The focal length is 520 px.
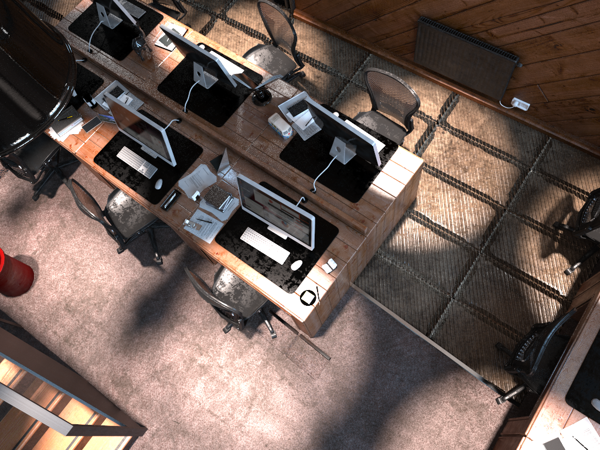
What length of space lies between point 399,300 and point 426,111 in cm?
208

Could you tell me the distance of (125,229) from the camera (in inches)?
192

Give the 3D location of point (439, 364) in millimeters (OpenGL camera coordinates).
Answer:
(1218, -1218, -4528)

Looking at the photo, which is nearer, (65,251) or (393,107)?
(393,107)

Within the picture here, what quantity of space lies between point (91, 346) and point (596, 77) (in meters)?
5.13

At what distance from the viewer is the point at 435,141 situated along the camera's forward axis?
537cm

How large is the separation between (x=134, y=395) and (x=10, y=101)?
162 inches

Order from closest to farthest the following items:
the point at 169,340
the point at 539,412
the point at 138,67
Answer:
the point at 539,412
the point at 169,340
the point at 138,67

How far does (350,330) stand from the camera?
4.73 metres

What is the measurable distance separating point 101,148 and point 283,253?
2.09m

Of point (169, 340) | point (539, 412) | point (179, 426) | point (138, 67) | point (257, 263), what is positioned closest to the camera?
point (539, 412)

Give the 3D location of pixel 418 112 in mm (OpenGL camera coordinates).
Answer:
(1254, 1198, -5519)

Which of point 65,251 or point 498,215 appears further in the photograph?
point 65,251

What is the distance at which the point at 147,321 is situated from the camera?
16.4ft

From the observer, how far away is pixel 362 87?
573cm

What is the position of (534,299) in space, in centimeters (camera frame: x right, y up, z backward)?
(210, -66, -465)

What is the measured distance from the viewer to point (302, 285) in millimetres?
4183

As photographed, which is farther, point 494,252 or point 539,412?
point 494,252

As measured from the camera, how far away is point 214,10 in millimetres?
6402

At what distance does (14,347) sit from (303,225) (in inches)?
102

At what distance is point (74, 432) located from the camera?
3.50m

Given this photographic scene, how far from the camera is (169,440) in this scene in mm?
4552

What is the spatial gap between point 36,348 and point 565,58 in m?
5.50
